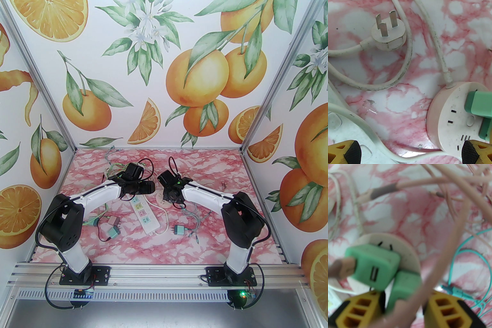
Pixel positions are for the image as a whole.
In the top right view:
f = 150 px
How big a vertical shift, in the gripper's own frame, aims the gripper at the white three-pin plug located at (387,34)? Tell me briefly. A correction of 5.1 centimetres up.
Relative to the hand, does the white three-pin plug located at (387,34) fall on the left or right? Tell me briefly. left
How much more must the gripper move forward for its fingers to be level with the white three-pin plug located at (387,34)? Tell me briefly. The white three-pin plug located at (387,34): 8.4 centimetres.
